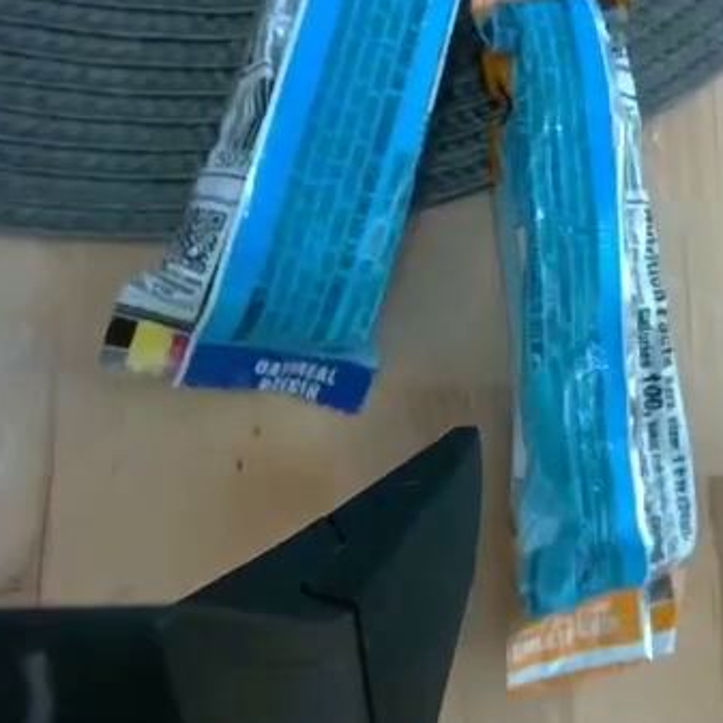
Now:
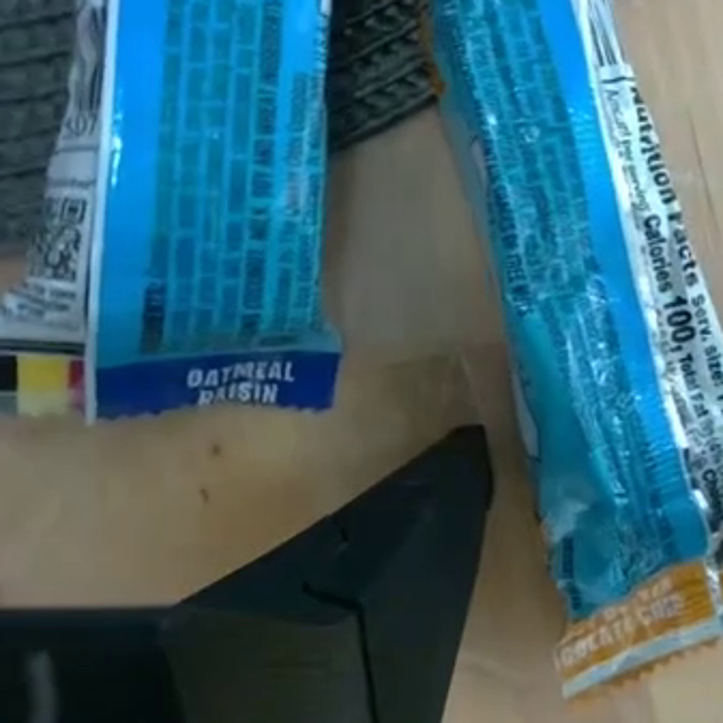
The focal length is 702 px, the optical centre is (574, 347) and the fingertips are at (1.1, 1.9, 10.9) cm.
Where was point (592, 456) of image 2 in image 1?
[570, 485]
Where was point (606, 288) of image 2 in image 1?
[601, 356]
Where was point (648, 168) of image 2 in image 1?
[648, 272]
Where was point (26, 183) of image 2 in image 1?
[161, 188]
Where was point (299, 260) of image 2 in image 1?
[369, 291]
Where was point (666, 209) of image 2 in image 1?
[656, 305]
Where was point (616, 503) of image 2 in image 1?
[581, 527]
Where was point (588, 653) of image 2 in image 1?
[534, 652]
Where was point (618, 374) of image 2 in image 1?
[599, 425]
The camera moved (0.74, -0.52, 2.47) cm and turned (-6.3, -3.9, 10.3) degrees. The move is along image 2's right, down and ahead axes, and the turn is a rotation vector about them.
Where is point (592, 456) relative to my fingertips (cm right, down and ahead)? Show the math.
In image 1: (570, 485)
Lens distortion: small
Without the rotation = (570, 485) rotated by (6.3, 3.9, -10.3) degrees = (635, 401)
Disparity in y = 401 - 456 = -55 px
Pixels from centre = 401 - 347 = 54 px
Depth = (focal length * move down - pixels from centre * move ahead) / disparity = (702 * (-0.52) - 54 * 2.47) / (-55) = (-365.04 - 133.38) / (-55) = -498.42 / (-55) = 9.1 cm
Right of the camera = (x - centre x) * depth / focal length = (592 - 574) * 9.1 / 702 = 0.2 cm
Down from the camera = (y - centre y) * depth / focal length = (456 - 347) * 9.1 / 702 = 1.4 cm
From the fingertips = (right, down, depth) - fingertips = (0.2, 1.4, 9.1) - (1.1, 1.9, 10.9) = (-0.9, -0.5, -1.8) cm
Would closing now pinch that exact spot? maybe
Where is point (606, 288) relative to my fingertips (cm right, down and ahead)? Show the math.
In image 1: (601, 356)
Lens distortion: small
Without the rotation = (601, 356) rotated by (6.3, 3.9, -10.3) degrees = (643, 269)
Disparity in x = 643 - 606 = 37 px
Pixels from centre = 643 - 574 = 69 px
Depth = (focal length * move right - pixels from centre * move ahead) / disparity = (702 * 0.74 - 69 * 2.47) / 37 = (519.48 - 170.43) / 37 = 349.05 / 37 = 9.4 cm
Right of the camera = (x - centre x) * depth / focal length = (606 - 574) * 9.4 / 702 = 0.4 cm
Down from the camera = (y - centre y) * depth / focal length = (288 - 347) * 9.4 / 702 = -0.8 cm
From the fingertips = (right, down, depth) - fingertips = (0.4, -0.8, 9.4) - (1.1, 1.9, 10.9) = (-0.7, -2.7, -1.5) cm
Would closing now pinch that exact spot? no
